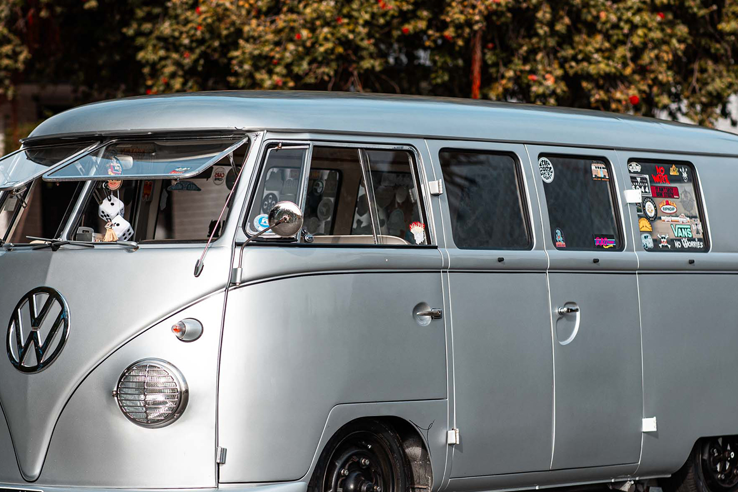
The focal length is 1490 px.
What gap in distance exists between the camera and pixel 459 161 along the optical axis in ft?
25.4

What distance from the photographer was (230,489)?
21.9ft

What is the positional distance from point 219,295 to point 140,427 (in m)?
0.69

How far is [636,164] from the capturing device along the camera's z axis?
8.65 m

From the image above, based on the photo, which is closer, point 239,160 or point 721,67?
point 239,160

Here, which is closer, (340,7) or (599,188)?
(599,188)

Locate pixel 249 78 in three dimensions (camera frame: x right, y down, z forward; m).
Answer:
(-1.32, -1.85, 16.53)

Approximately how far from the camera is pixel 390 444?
7.33m

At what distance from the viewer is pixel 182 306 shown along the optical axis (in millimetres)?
6732

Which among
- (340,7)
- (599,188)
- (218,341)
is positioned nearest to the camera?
(218,341)

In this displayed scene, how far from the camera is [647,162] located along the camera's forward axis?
872 centimetres

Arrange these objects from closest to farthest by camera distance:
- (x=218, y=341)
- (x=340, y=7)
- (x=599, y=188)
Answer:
(x=218, y=341), (x=599, y=188), (x=340, y=7)

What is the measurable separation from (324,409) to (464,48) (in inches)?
418

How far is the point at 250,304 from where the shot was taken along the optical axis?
6.78m

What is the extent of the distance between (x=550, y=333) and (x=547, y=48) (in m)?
8.56

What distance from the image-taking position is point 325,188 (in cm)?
721

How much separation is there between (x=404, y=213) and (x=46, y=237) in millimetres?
1758

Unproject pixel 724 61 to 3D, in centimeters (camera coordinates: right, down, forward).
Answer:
(416, -215, 1748)

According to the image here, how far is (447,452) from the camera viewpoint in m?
7.46

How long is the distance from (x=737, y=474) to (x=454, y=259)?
8.92ft

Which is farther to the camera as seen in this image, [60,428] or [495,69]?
[495,69]

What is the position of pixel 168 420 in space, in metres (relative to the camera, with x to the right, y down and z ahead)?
(-0.90, 0.78, 6.69)

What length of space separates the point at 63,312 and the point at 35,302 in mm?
184
